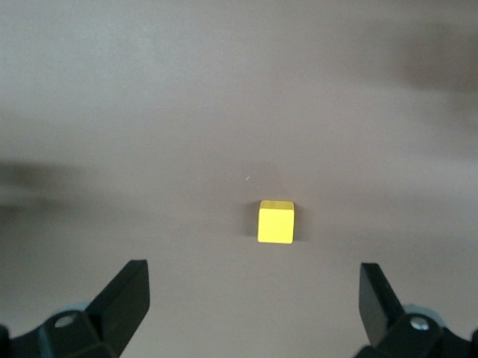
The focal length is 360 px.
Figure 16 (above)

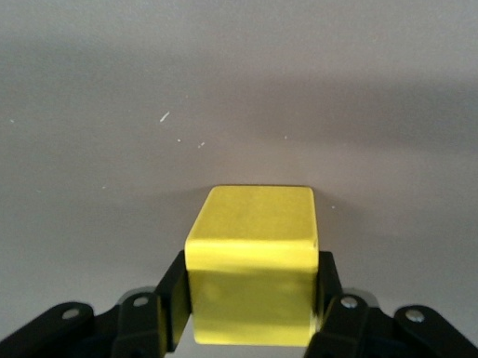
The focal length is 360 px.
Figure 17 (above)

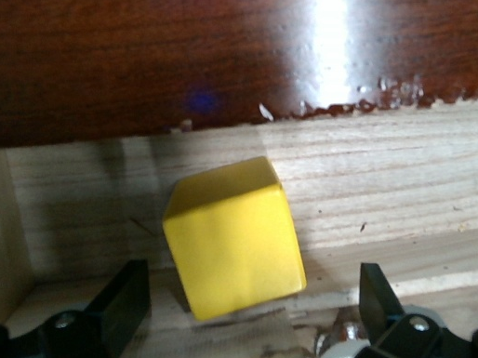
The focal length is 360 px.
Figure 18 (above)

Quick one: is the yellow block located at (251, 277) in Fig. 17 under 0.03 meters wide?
Nope

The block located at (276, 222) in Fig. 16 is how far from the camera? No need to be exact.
About 0.51 meters.

